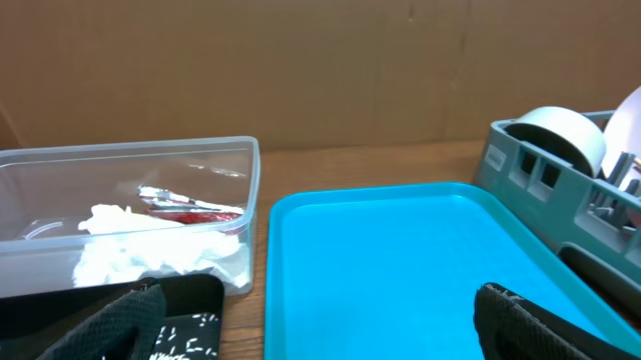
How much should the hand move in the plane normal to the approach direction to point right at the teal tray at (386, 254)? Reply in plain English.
The sideways and vertical offset from the gripper's axis to the teal tray at (386, 254) is 7 centimeters right and 16 centimeters down.
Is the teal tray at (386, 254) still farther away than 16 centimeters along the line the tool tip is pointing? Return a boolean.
True
